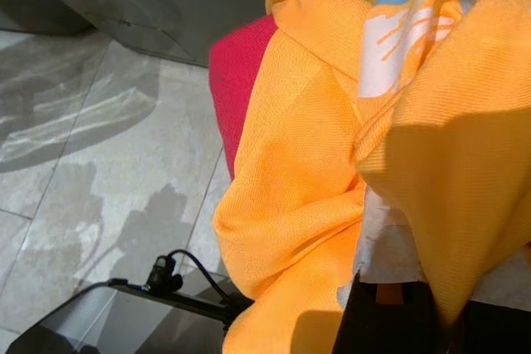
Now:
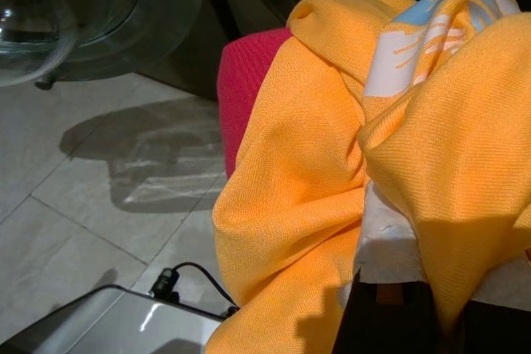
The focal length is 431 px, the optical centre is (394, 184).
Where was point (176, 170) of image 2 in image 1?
[35, 119]
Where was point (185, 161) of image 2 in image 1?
[42, 108]
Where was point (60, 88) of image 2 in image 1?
out of view
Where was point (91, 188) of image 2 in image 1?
out of view
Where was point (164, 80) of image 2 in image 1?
out of view
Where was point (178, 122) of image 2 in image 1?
[24, 68]
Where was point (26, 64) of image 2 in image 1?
out of view
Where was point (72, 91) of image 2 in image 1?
out of view
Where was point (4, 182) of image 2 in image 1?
out of view
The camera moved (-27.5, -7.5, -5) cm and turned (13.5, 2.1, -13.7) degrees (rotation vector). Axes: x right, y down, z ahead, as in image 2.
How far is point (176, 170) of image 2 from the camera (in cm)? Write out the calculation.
In image 1: (35, 119)
Lens distortion: too large to triangulate
Depth ≈ 93.9 cm
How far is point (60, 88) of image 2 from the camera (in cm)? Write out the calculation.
In image 1: out of view, so can't triangulate
Depth ≈ 104.2 cm
